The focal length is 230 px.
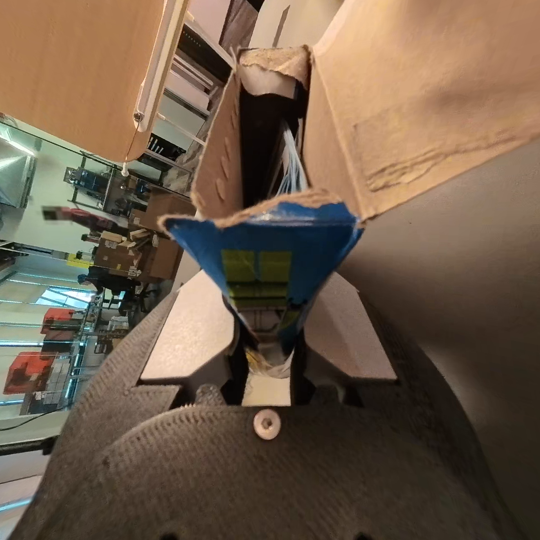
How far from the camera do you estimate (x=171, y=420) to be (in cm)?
5.1

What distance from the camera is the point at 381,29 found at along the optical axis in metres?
0.185

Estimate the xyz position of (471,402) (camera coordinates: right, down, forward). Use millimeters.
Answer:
(102, 67, 115)

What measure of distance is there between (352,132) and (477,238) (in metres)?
0.124

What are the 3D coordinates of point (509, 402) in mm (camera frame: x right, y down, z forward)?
(111, 61, 105)

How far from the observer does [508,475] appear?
100 mm

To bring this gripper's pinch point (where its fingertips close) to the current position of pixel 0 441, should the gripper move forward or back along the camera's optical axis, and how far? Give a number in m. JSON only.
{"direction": "forward", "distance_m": 2.092}

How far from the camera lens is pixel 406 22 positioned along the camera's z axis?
168 millimetres

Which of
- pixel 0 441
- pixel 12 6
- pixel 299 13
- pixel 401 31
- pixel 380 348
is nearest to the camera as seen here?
pixel 380 348

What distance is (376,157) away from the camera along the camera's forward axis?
16.7 cm

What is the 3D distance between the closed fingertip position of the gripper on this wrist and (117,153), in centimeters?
36.0

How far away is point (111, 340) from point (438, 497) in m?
4.806

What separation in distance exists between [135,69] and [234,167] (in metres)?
0.391

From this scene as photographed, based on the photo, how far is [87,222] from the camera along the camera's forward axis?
435.7cm

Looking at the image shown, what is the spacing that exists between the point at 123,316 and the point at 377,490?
5773 mm

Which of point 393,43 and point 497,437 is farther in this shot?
point 393,43

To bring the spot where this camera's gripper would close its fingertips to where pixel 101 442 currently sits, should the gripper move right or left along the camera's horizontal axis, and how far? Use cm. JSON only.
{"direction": "left", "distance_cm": 3.8}

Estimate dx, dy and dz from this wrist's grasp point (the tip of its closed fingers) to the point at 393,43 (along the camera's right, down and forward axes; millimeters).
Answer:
(95, -160, 22)

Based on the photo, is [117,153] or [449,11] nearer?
[449,11]

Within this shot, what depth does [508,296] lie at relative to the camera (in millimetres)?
113

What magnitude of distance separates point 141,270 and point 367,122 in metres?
2.945

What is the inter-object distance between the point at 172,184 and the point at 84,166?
1.873 meters

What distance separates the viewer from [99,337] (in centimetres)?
384.1

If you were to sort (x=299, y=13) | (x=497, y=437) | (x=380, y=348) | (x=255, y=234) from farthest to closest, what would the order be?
(x=299, y=13) → (x=497, y=437) → (x=380, y=348) → (x=255, y=234)

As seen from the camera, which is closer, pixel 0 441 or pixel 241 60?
pixel 241 60

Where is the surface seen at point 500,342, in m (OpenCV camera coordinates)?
(0.113, 0.035, 0.111)

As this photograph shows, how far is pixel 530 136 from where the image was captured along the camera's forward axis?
0.114 meters
